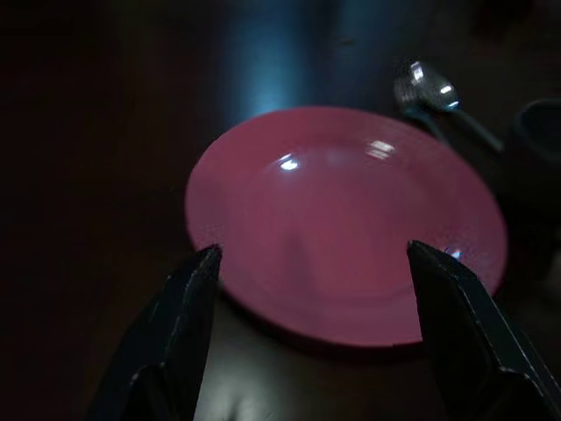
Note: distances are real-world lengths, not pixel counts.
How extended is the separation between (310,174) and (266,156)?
0.116 ft

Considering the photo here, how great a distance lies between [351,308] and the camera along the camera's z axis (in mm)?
188

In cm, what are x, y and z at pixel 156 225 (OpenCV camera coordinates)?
(-7.9, 1.0, 22.5)

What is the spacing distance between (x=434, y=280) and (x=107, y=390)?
0.239 ft

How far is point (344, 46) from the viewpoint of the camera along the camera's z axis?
436 mm

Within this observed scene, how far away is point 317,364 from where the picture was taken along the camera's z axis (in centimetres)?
17.6

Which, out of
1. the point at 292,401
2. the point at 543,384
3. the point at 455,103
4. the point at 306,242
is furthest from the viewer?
the point at 455,103

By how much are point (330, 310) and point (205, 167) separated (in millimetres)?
123

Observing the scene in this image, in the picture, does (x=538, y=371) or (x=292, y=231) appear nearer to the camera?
(x=538, y=371)

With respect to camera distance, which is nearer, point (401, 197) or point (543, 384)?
point (543, 384)

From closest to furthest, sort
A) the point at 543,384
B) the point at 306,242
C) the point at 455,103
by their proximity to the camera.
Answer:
the point at 543,384, the point at 306,242, the point at 455,103

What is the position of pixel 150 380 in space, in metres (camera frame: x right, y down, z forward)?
(-0.024, 0.031, 0.065)

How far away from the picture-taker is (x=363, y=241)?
0.225 metres

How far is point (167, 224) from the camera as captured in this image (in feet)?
0.741

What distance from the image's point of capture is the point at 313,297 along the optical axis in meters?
0.193

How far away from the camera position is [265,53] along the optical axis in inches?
16.05

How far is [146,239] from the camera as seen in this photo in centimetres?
21.8

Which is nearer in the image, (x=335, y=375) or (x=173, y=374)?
(x=173, y=374)

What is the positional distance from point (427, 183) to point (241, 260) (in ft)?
0.482

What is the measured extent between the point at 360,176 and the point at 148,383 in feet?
0.734

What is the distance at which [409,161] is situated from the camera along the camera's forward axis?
0.270 meters

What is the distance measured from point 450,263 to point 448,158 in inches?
7.99

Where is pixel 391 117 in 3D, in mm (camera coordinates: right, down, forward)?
(101, -86, 331)
